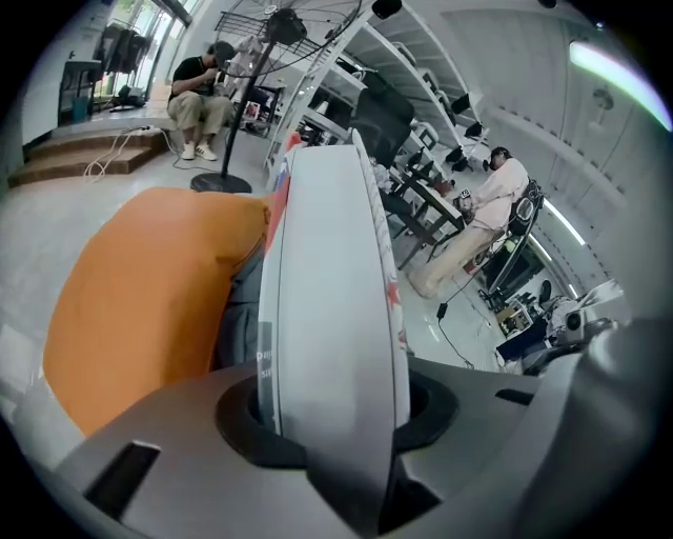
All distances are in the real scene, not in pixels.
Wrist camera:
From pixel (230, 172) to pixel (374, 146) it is 117.2 cm.
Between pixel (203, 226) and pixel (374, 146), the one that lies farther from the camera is pixel (374, 146).
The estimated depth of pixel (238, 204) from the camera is 25.5 cm.
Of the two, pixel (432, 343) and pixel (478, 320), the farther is pixel (478, 320).
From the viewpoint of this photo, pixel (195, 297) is 15.7 cm away.
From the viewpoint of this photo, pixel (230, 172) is 107.0 cm away.
